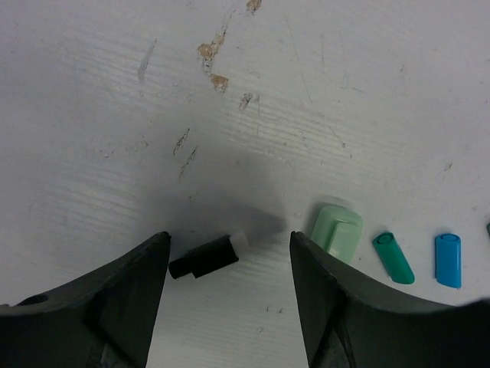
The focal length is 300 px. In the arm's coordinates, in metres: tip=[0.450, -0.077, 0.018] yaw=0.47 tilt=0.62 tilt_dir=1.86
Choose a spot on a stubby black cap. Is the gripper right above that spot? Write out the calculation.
Stubby black cap: at (203, 257)
Where the gripper would land: (232, 230)
Offset right in the image ≈ -0.015 m
Offset up in the image ≈ -0.010 m
Image right, in the arm's axes = (cos(yaw), sin(yaw)) = (cos(0.47), sin(0.47)) = (0.892, 0.453)
Image up, in the arm's axes = (-sin(yaw), cos(yaw)) = (-0.453, 0.892)
Move = offset right × image right + offset up × image up = -0.015 × (0.892, 0.453) + (-0.010) × (-0.453, 0.892) = (-0.009, -0.016) m
New position = tip + move = (0.450, -0.077) + (-0.009, -0.016) = (0.441, -0.093) m
Length of the move = √((-0.009)² + (-0.016)²) = 0.018 m
Lined up (within 0.02 m)? 0.018 < 0.02, so yes
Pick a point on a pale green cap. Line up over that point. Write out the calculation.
Pale green cap: at (337, 231)
Where the gripper would land: (232, 230)
Offset right in the image ≈ 0.051 m
Offset up in the image ≈ 0.002 m
Image right, in the arm's axes = (cos(yaw), sin(yaw)) = (cos(0.47), sin(0.47)) = (0.892, 0.453)
Image up, in the arm's axes = (-sin(yaw), cos(yaw)) = (-0.453, 0.892)
Move = offset right × image right + offset up × image up = 0.051 × (0.892, 0.453) + 0.002 × (-0.453, 0.892) = (0.045, 0.025) m
New position = tip + move = (0.450, -0.077) + (0.045, 0.025) = (0.495, -0.052) m
Length of the move = √(0.045² + 0.025²) = 0.051 m
Lined up already (within 0.02 m)? 0.051 ≥ 0.02, so no
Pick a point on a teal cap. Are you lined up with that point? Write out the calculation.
Teal cap: at (393, 257)
Where the gripper would land: (232, 230)
Offset right in the image ≈ 0.089 m
Offset up in the image ≈ -0.018 m
Image right, in the arm's axes = (cos(yaw), sin(yaw)) = (cos(0.47), sin(0.47)) = (0.892, 0.453)
Image up, in the arm's axes = (-sin(yaw), cos(yaw)) = (-0.453, 0.892)
Move = offset right × image right + offset up × image up = 0.089 × (0.892, 0.453) + (-0.018) × (-0.453, 0.892) = (0.088, 0.024) m
New position = tip + move = (0.450, -0.077) + (0.088, 0.024) = (0.538, -0.053) m
Length of the move = √(0.088² + 0.024²) = 0.091 m
Lined up (within 0.02 m)? 0.091 ≥ 0.02, so no
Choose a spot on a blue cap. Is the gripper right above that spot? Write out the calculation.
Blue cap: at (448, 260)
Where the gripper would land: (232, 230)
Offset right in the image ≈ 0.127 m
Offset up in the image ≈ -0.023 m
Image right, in the arm's axes = (cos(yaw), sin(yaw)) = (cos(0.47), sin(0.47)) = (0.892, 0.453)
Image up, in the arm's axes = (-sin(yaw), cos(yaw)) = (-0.453, 0.892)
Move = offset right × image right + offset up × image up = 0.127 × (0.892, 0.453) + (-0.023) × (-0.453, 0.892) = (0.124, 0.037) m
New position = tip + move = (0.450, -0.077) + (0.124, 0.037) = (0.574, -0.040) m
Length of the move = √(0.124² + 0.037²) = 0.129 m
Lined up (within 0.02 m)? 0.129 ≥ 0.02, so no
